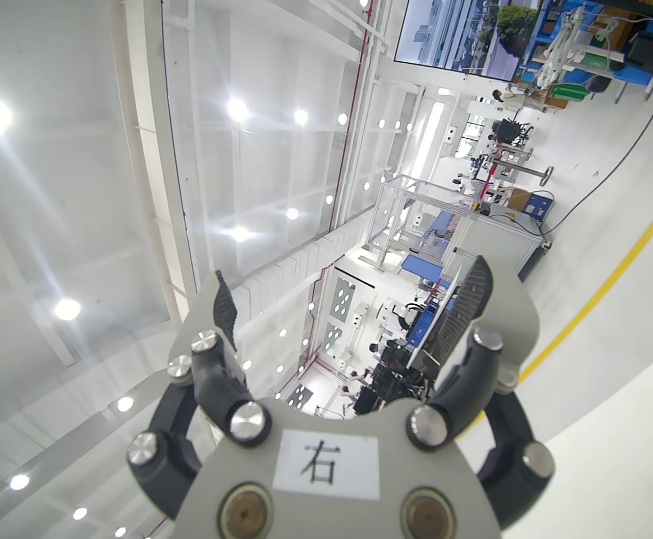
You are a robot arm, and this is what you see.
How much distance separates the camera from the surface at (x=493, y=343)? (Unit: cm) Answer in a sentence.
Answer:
The camera is separated from the surface at (x=493, y=343) by 8.1 cm.
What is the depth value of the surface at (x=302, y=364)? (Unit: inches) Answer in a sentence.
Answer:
The depth of the surface at (x=302, y=364) is 306.2 in.
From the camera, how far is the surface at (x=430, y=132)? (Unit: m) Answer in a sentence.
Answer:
The surface at (x=430, y=132) lies at roughly 6.730 m from the camera.
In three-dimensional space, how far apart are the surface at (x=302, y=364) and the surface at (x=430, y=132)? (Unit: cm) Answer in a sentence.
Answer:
The real-world distance between the surface at (x=302, y=364) and the surface at (x=430, y=132) is approximately 782.4 cm.
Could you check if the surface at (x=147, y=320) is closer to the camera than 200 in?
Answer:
Yes
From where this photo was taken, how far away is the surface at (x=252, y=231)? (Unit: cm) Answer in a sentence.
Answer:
From the viewpoint of this photo, the surface at (x=252, y=231) is 427.5 cm away.
